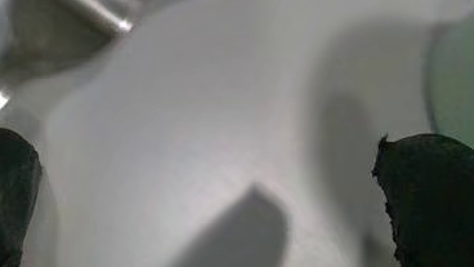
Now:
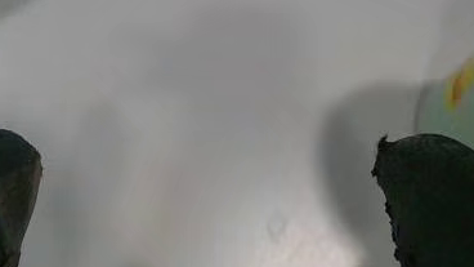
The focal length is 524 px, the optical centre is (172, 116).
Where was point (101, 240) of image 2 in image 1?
out of view
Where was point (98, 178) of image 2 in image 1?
out of view
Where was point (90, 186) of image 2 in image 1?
out of view
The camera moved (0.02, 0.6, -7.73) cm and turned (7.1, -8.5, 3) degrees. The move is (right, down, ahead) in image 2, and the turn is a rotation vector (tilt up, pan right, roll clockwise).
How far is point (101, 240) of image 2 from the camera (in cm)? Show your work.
Match in image 1: out of view, so can't triangulate
Depth: about 16.9 cm
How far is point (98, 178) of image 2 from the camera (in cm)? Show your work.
Match in image 1: out of view, so can't triangulate
Depth: about 17.8 cm
